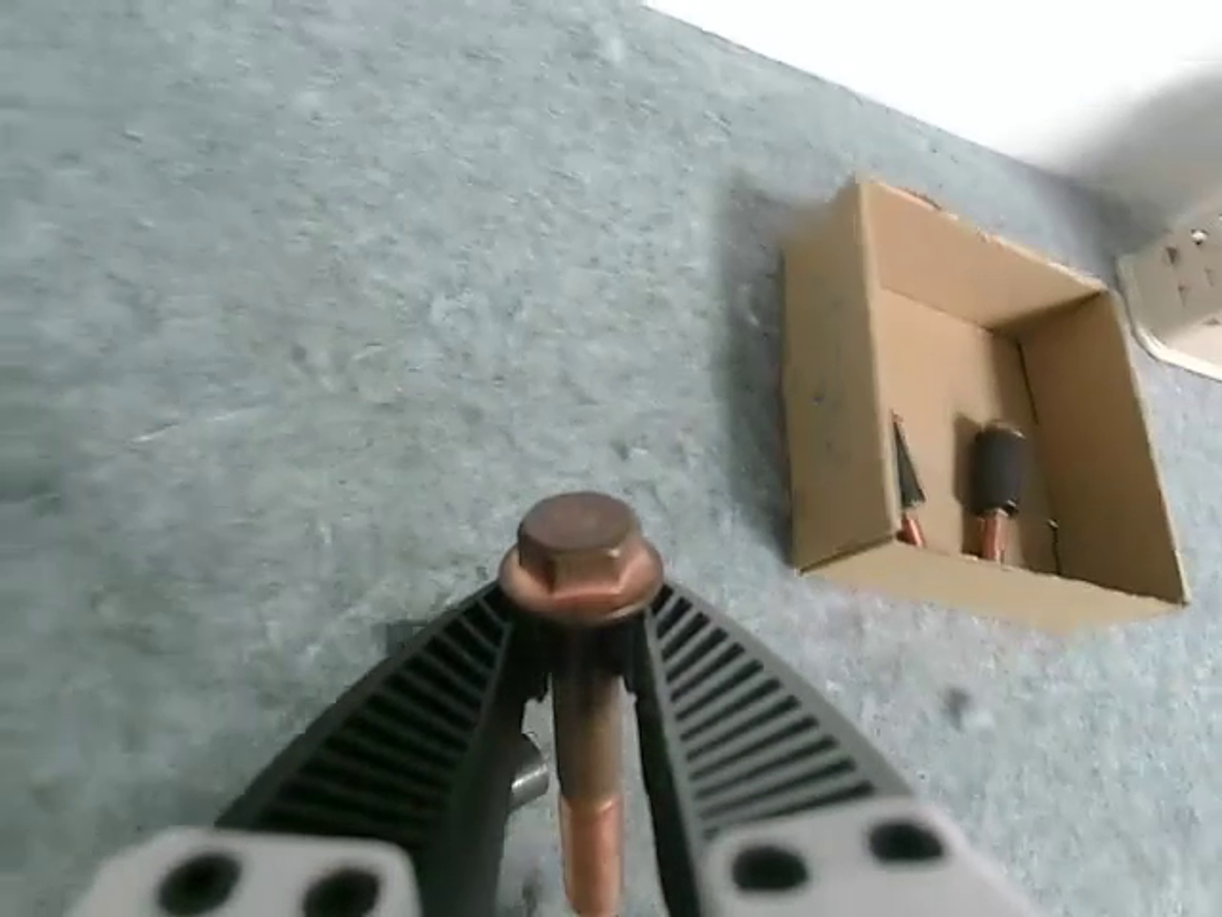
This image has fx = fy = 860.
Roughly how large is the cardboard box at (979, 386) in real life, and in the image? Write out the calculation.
Real size ~ 16.1 cm
Edge pixels: (971, 226), (991, 613)
Apparent size = sqrt((991 - 971)**2 + (613 - 226)**2) = 388 px
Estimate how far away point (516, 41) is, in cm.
35.2
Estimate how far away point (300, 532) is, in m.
0.239
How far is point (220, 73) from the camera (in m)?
0.283
